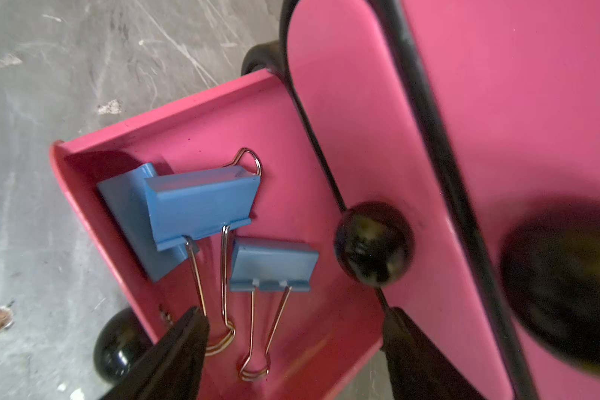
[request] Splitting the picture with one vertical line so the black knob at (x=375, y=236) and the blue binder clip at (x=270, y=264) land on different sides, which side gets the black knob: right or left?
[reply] right
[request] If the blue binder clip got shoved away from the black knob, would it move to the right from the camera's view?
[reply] no
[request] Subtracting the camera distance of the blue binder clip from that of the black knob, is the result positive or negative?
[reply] negative
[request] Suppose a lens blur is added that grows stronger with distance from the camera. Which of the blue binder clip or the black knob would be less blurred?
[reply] the black knob
